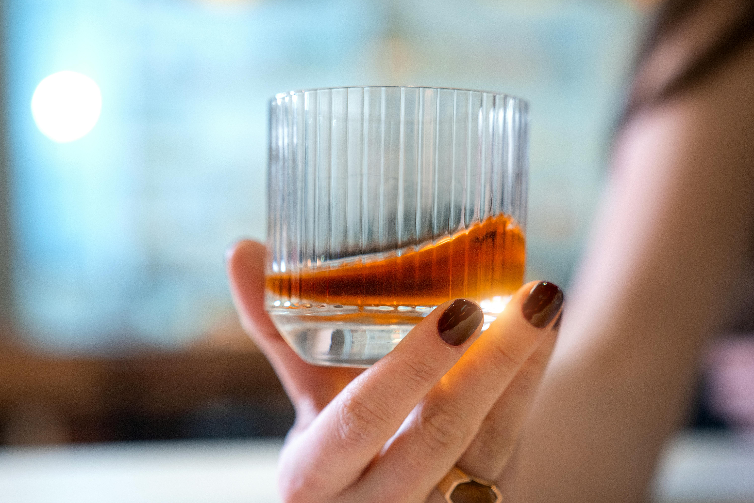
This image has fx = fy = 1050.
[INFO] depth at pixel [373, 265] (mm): 314
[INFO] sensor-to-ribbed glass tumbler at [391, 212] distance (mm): 314
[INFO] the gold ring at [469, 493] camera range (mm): 356
